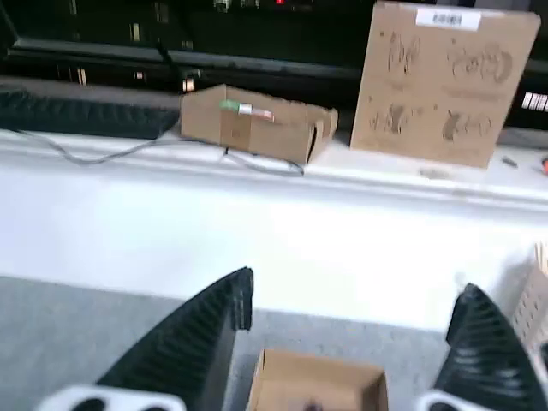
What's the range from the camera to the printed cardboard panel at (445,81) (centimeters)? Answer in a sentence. The printed cardboard panel at (445,81) appears at a camera distance of 48.4 centimeters.
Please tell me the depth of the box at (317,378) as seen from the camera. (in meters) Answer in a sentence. From the viewpoint of this photo, the box at (317,378) is 0.503 meters away.
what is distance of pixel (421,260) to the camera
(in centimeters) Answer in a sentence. The camera is separated from pixel (421,260) by 57.4 centimeters.
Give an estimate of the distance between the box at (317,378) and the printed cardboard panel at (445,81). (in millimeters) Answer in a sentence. The direct distance between the box at (317,378) and the printed cardboard panel at (445,81) works out to 412 millimeters.
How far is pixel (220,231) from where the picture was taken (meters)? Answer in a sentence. In this image, the depth of pixel (220,231) is roughly 0.579 meters.
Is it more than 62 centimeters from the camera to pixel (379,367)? nope
